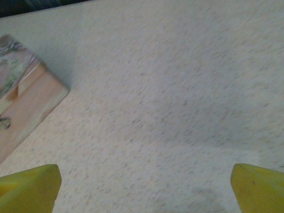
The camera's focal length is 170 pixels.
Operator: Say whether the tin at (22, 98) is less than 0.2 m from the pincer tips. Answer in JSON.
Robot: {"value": false}
